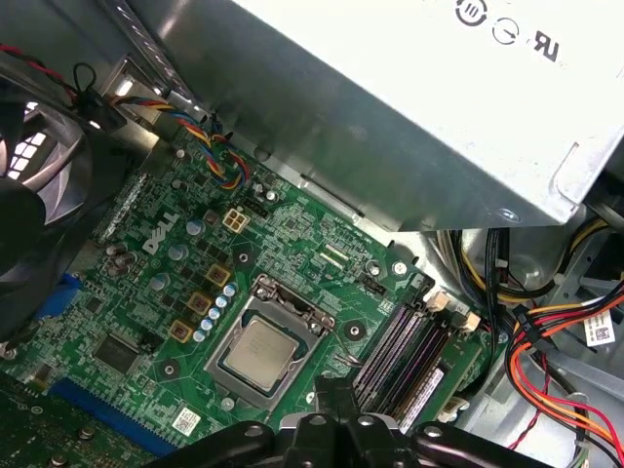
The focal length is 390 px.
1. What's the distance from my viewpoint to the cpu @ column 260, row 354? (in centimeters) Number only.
21.3
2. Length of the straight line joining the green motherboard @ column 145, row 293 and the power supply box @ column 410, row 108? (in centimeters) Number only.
18.7
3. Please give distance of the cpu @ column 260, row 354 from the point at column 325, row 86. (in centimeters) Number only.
16.2
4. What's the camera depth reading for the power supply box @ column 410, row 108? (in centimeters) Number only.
7.8
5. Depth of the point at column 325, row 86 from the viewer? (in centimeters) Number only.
8.9
